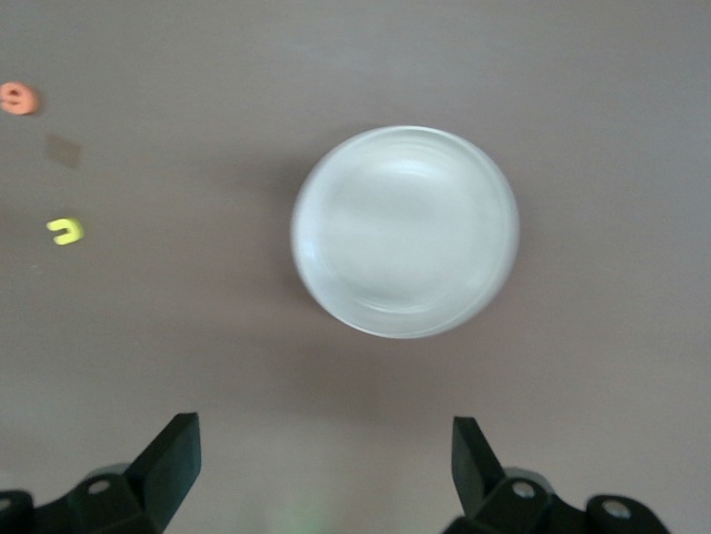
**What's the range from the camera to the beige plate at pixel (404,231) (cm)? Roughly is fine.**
41 centimetres.

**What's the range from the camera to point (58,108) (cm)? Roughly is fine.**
38 centimetres.

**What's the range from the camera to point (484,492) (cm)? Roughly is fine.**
11 centimetres.

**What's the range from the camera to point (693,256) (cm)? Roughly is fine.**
41 centimetres.

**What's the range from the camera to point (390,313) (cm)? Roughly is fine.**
43 centimetres.

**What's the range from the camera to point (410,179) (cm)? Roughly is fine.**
39 centimetres.

